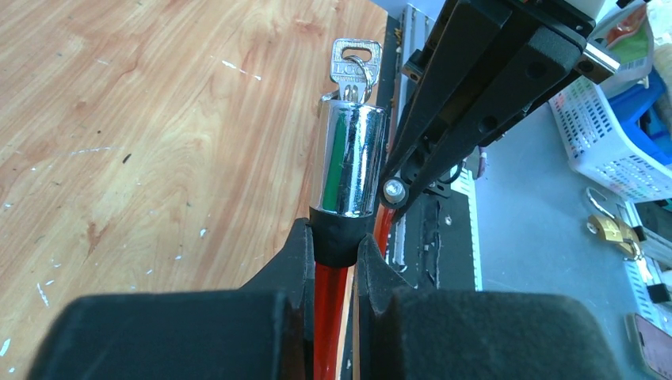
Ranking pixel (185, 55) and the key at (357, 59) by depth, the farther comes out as pixel (185, 55).
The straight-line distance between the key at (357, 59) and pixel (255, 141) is 22.7 centimeters.
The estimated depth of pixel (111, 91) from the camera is 28.7 centimeters.
